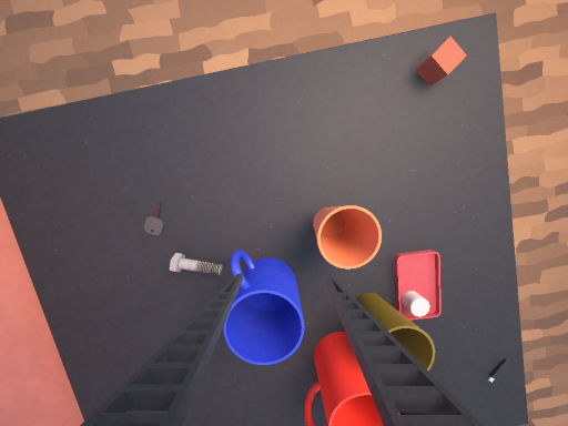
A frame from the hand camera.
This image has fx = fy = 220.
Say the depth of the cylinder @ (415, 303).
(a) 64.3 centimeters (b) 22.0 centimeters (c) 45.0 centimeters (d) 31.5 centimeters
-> d
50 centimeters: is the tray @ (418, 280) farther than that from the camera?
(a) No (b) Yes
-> a
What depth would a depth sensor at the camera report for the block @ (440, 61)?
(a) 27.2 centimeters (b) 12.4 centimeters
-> a
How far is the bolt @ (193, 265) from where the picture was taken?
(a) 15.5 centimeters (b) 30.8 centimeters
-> b
